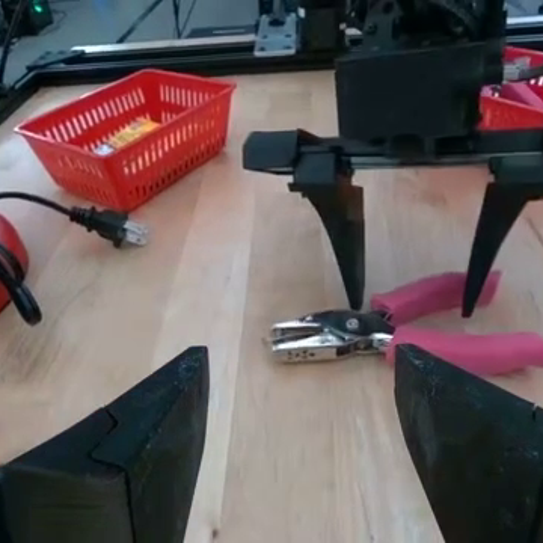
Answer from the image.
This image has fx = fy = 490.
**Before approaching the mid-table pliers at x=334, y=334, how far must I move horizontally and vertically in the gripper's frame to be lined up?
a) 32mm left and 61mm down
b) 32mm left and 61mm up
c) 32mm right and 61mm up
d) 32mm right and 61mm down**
d) 32mm right and 61mm down

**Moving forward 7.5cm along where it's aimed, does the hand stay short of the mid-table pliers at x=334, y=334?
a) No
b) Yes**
b) Yes

